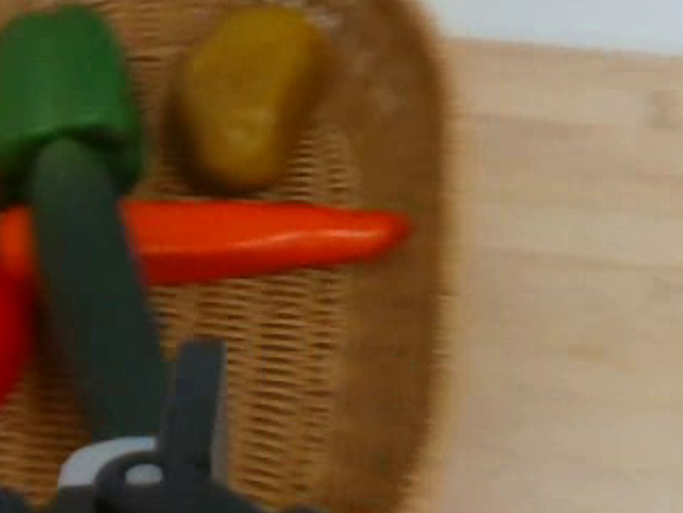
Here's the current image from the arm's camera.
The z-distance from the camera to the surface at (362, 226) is 0.554 metres.
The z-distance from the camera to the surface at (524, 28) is 0.645 metres.
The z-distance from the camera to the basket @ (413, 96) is 0.568 metres.
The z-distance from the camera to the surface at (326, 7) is 0.599 metres.
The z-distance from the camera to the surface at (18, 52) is 0.559 metres.
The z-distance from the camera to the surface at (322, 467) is 0.522 metres.
